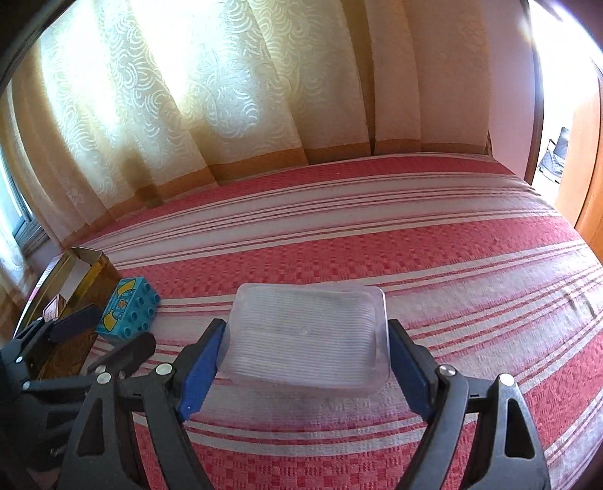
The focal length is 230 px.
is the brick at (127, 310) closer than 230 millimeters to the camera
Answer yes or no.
Yes

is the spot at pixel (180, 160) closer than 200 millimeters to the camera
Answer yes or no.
No

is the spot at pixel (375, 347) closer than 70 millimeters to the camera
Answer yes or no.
No

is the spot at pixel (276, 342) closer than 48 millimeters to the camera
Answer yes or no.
No

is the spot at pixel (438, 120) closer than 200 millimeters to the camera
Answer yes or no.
No

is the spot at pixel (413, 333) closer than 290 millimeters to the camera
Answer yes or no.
Yes

